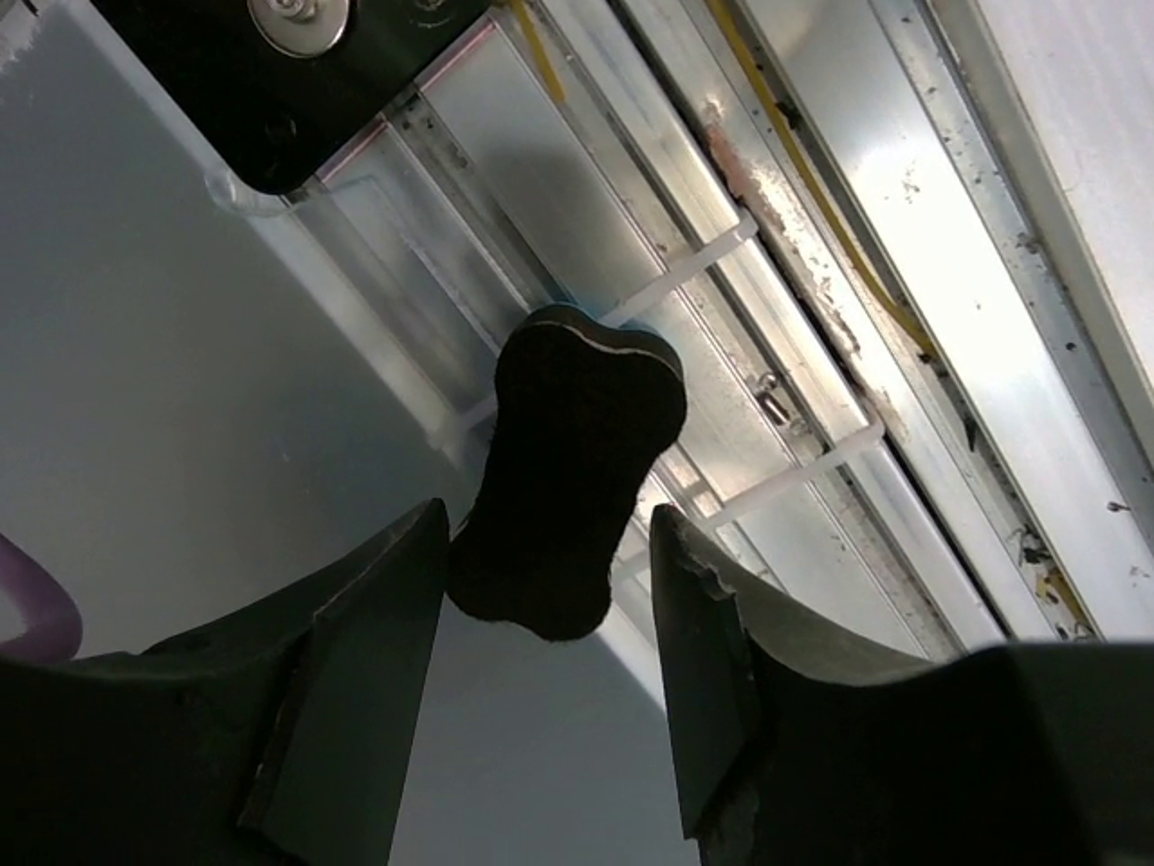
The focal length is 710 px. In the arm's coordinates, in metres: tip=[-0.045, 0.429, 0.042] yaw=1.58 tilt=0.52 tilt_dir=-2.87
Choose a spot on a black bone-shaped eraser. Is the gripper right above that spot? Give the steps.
Black bone-shaped eraser: at (568, 460)
Spot straight below the gripper: (548, 519)
Gap right in the image ≈ 0.005 m
Gap up in the image ≈ 0.015 m
Image right, in the arm's axes = (cos(yaw), sin(yaw)) = (cos(1.58), sin(1.58)) = (-0.009, 1.000)
Image up, in the arm's axes = (-sin(yaw), cos(yaw)) = (-1.000, -0.009)
Move = gap right * image right + gap up * image up = 0.005 * (-0.009, 1.000) + 0.015 * (-1.000, -0.009) = (-0.015, 0.005) m
New position = tip + move = (-0.045, 0.429) + (-0.015, 0.005) = (-0.060, 0.434) m
Length of the move = sqrt((-0.015)^2 + 0.005^2) = 0.016 m
Lined up (within 0.02 m)? 0.016 < 0.02, so yes
